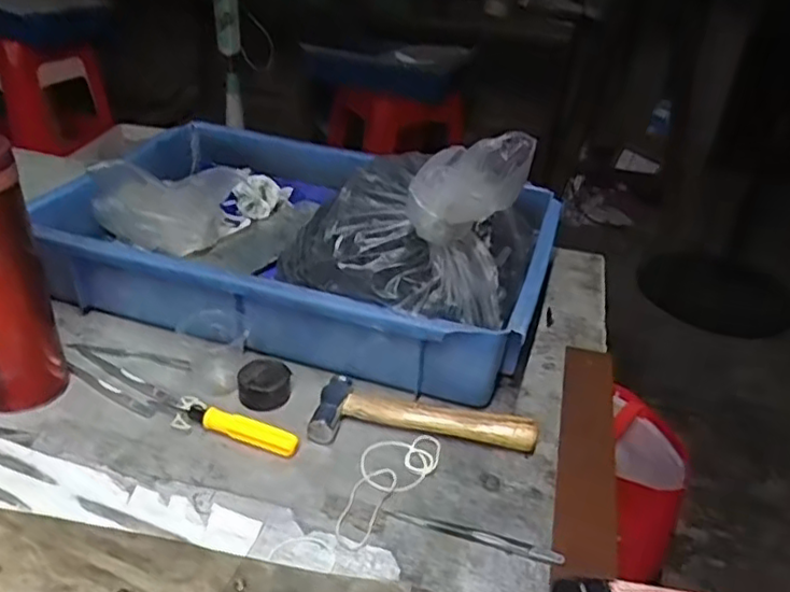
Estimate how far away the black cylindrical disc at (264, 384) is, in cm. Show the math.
Edge pixels: (237, 384), (291, 384)
Physical size across the line of sight ≈ 4.1 cm
Apparent size = 291 - 237 = 54 px
Focal length ≈ 680 px
Distance = focal length * physical size / apparent size = 680 * 4.1 / 54 = 51.6 cm
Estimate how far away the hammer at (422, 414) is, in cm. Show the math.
Edge pixels: (311, 416), (538, 428)
Physical size across the line of sight ≈ 16.3 cm
Apparent size = sqrt((538 - 311)^2 + (428 - 416)^2) = 227 px
Distance = focal length * physical size / apparent size = 680 * 16.3 / 227 = 48.8 cm
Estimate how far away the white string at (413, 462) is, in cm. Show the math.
Edge pixels: (434, 436), (336, 541)
Physical size across the line of sight ≈ 9.5 cm
Apparent size = sqrt((434 - 336)^2 + (541 - 436)^2) = 144 px
Distance = focal length * physical size / apparent size = 680 * 9.5 / 144 = 44.9 cm
